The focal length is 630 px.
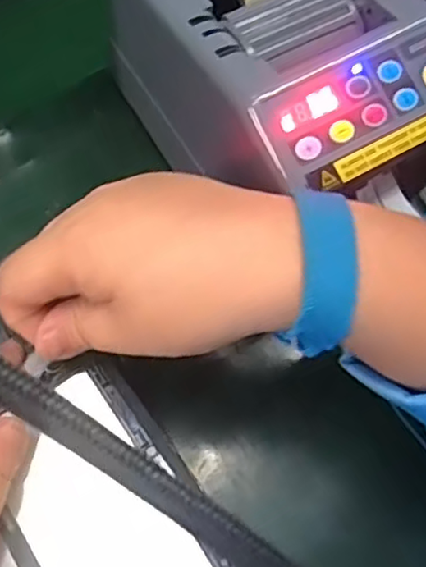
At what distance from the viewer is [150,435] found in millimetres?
265

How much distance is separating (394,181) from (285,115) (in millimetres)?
70

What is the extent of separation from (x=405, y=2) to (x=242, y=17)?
73 millimetres

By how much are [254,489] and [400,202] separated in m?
0.16

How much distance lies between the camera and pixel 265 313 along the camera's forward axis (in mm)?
215

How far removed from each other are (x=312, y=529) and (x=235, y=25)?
0.24m

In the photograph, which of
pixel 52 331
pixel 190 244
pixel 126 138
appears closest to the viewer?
pixel 190 244

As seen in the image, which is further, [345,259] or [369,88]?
[369,88]

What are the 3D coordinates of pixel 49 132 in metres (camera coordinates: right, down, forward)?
(-0.109, -0.101, 0.408)

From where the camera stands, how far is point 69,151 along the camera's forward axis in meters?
0.40

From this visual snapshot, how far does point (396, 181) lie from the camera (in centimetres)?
29.6

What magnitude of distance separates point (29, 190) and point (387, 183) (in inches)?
8.56

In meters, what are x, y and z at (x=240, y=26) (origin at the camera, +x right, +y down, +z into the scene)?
(0.013, -0.119, 0.282)

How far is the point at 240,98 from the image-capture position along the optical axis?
10.24 inches

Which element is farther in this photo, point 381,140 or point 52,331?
point 381,140

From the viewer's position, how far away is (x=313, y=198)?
23.1 cm

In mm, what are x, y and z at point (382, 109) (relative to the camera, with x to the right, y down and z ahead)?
(72, -74, 266)

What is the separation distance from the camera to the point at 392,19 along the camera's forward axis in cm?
27.7

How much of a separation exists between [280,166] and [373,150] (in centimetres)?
4.0

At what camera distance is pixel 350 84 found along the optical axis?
0.867 feet

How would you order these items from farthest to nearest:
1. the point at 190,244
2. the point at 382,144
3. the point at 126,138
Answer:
the point at 126,138 → the point at 382,144 → the point at 190,244

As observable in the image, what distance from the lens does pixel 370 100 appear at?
0.872ft
